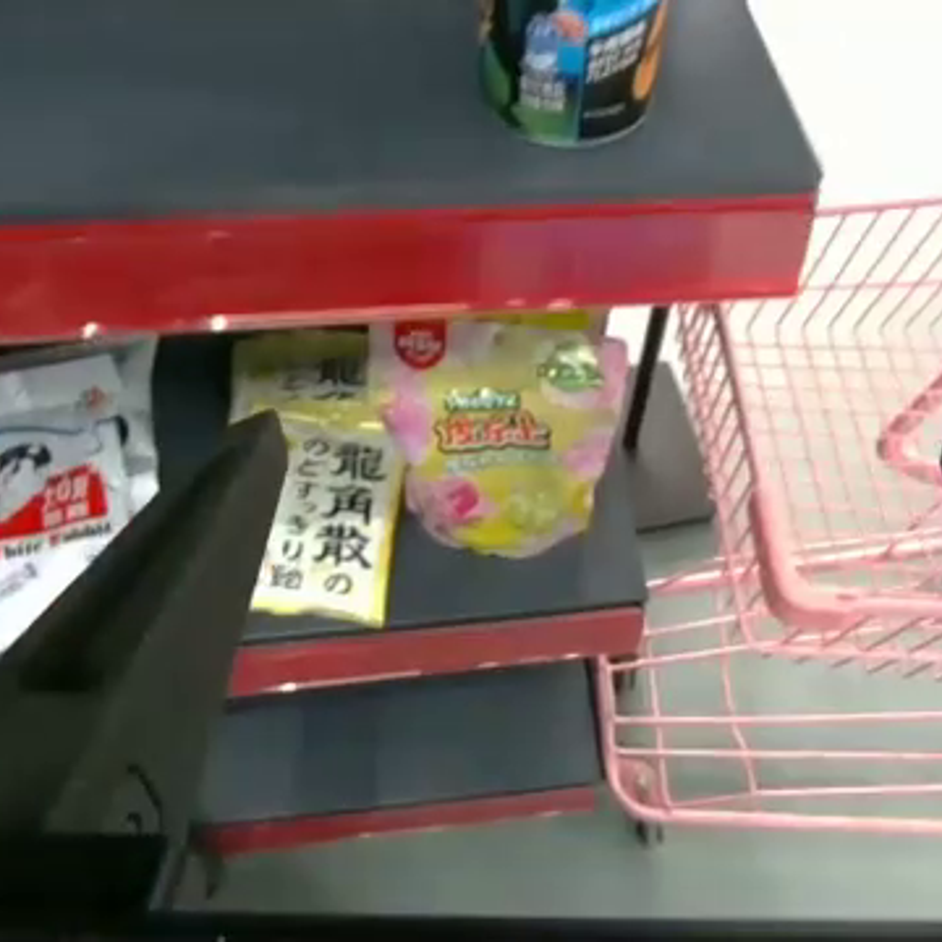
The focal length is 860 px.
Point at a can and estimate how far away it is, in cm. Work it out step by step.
Position in the image: (574, 51)
Edge pixels: (482, 73), (655, 73)
Span in the image = 655 - 482 = 173 px
Actual span ≈ 6.1 cm
Depth = focal length * actual span / span in the image = 860 * 6.1 / 173 = 30.3 cm
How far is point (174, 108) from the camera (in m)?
0.31
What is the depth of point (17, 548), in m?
0.64
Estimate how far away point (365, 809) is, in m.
0.97
